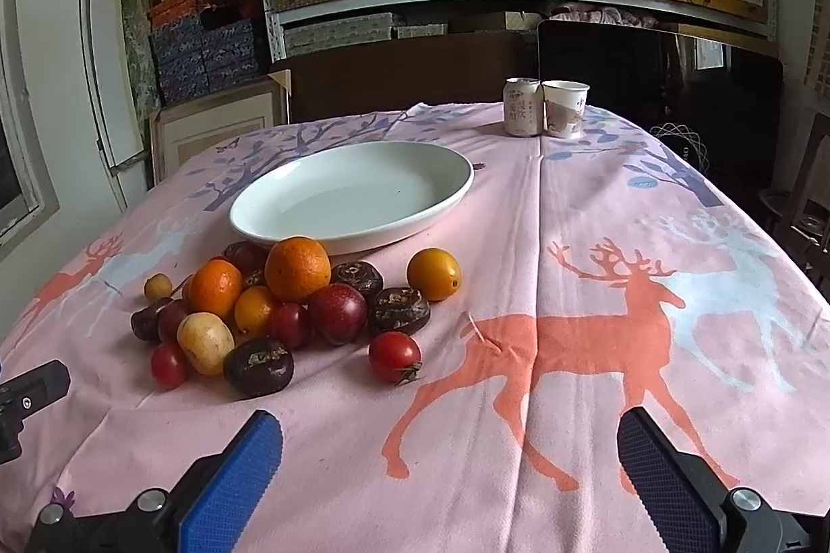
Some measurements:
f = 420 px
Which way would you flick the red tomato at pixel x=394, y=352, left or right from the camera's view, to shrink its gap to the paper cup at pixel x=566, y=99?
right
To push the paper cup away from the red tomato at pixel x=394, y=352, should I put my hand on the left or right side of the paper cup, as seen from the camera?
left
